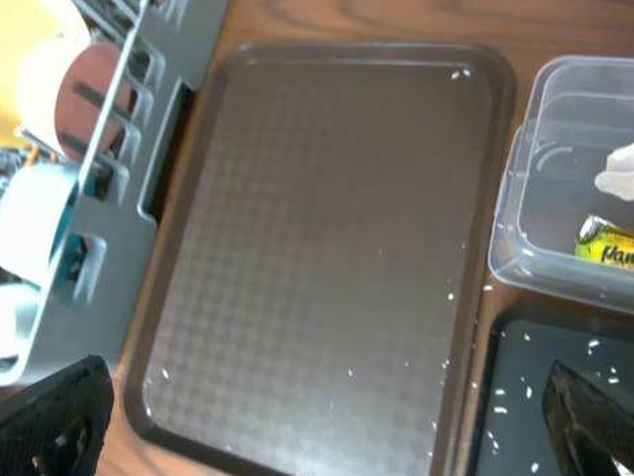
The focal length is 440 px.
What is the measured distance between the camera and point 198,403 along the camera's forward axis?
40.1 centimetres

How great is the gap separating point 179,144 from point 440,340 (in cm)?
32.9

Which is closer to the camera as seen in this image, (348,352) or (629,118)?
(629,118)

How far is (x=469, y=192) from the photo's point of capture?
368 millimetres

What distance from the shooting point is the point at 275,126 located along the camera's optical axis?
44.2cm

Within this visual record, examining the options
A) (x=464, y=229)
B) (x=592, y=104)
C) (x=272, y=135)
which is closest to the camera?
(x=592, y=104)

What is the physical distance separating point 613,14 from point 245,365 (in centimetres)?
44.1

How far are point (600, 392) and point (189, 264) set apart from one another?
40.1 cm

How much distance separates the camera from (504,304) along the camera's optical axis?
341 mm

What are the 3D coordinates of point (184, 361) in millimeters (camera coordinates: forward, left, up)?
(414, 125, -116)

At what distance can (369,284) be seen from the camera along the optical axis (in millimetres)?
377

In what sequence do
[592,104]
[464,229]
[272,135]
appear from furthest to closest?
1. [272,135]
2. [464,229]
3. [592,104]

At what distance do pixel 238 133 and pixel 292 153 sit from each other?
6.7 cm

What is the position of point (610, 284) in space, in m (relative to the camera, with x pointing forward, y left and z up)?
(0.300, -0.204, -0.032)

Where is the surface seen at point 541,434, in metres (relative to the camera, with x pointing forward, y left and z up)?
(0.310, -0.160, -0.141)

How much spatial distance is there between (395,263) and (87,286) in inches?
10.90

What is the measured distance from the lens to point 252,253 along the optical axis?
0.42 metres

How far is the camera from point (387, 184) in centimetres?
39.2

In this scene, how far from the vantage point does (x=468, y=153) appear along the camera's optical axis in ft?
1.23

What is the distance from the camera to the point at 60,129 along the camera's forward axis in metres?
0.40

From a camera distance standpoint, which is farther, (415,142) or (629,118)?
(415,142)

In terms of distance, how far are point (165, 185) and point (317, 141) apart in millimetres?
169
